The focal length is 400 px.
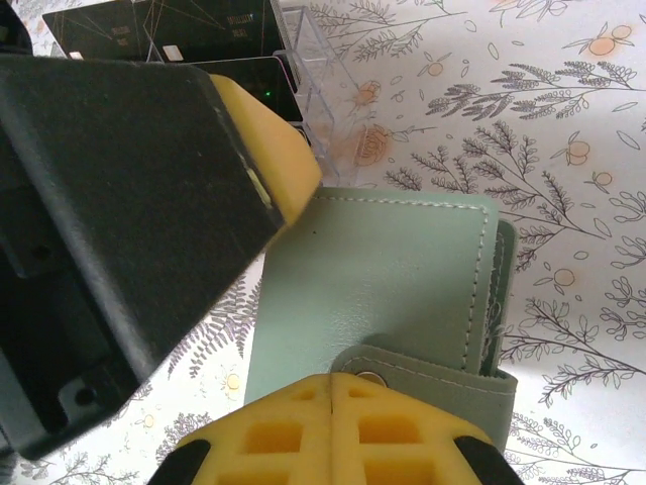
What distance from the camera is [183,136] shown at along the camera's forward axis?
73 mm

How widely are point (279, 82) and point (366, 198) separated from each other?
0.379 feet

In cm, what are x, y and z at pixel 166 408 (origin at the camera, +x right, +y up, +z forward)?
(-11.7, -12.1, 28.5)

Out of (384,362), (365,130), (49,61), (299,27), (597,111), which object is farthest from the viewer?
(365,130)

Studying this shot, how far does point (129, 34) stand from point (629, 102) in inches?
10.91

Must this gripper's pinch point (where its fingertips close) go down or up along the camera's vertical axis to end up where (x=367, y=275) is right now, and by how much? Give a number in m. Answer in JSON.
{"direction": "up", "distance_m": 0.027}

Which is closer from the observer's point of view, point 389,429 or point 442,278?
point 389,429

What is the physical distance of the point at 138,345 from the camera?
2.58 inches

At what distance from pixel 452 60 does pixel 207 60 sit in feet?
0.49

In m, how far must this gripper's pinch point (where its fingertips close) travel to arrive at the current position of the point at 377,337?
0.02

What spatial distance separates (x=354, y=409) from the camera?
0.237 ft

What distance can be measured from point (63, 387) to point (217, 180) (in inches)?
1.77

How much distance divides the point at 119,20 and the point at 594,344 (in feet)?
1.00

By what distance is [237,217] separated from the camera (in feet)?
0.25

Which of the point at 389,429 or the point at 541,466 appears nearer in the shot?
the point at 389,429

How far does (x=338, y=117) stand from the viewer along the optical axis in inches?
10.83

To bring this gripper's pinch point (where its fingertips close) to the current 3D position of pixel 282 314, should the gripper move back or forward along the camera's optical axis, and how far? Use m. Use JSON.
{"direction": "forward", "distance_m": 0.020}

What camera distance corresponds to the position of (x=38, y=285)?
0.224 feet

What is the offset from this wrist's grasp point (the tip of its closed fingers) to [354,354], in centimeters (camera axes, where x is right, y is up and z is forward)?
(0.6, 0.8, 0.6)

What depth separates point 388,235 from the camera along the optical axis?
104 millimetres

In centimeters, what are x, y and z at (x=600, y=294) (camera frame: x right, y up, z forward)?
(13.5, -2.6, 19.1)

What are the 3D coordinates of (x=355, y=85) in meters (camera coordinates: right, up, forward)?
(0.021, 0.109, 0.275)

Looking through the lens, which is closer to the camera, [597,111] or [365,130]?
[597,111]

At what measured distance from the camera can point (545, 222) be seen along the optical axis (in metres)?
0.21

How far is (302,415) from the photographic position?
0.233 feet

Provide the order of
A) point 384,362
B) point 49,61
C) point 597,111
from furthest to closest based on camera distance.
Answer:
point 597,111 → point 384,362 → point 49,61
